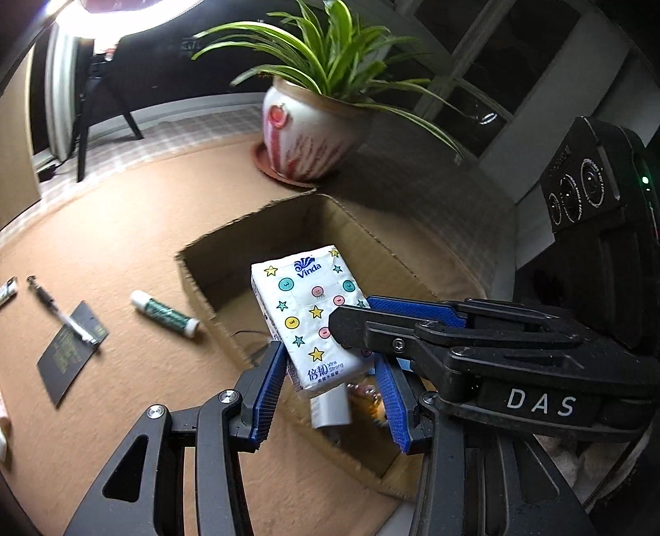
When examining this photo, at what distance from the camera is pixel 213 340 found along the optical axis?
201mm

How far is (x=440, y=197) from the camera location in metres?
0.574

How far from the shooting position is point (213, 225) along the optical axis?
0.267 m

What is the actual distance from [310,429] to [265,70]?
35.7 centimetres

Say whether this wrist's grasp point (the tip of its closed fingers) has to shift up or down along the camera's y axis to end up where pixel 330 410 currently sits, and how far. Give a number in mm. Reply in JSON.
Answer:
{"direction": "down", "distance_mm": 59}

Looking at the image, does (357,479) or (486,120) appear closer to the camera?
(357,479)

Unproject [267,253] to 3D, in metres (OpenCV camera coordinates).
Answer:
(-0.069, -0.029, 0.265)

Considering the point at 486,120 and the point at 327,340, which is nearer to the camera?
the point at 327,340

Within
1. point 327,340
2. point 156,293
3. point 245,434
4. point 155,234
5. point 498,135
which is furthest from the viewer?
point 498,135

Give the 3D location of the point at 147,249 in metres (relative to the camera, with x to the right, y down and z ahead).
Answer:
(-0.195, -0.033, 0.216)

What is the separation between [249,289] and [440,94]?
1.564 m

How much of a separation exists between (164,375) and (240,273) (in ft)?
0.402

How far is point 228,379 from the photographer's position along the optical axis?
0.619 ft

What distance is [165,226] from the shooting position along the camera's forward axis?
240 mm

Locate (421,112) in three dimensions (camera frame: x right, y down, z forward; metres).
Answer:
(0.538, -1.014, 1.219)

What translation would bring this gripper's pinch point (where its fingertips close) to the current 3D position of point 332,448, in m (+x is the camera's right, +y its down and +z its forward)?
(0.000, 0.070, 0.003)

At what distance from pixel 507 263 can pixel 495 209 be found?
1.182 ft

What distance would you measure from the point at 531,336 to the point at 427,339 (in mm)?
39

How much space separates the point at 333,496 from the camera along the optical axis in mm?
159

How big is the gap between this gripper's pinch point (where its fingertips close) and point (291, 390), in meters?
0.099

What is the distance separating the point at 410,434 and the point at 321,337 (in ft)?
0.215

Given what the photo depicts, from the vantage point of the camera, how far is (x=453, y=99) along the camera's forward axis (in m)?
1.089

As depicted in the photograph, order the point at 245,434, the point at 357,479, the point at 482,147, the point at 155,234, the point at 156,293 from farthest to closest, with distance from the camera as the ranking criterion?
the point at 482,147, the point at 155,234, the point at 156,293, the point at 357,479, the point at 245,434

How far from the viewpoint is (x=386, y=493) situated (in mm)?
148

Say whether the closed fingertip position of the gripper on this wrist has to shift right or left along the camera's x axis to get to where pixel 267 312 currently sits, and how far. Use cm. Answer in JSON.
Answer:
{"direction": "left", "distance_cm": 3.2}

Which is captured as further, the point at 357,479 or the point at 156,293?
the point at 156,293

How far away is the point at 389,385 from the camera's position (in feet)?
0.286
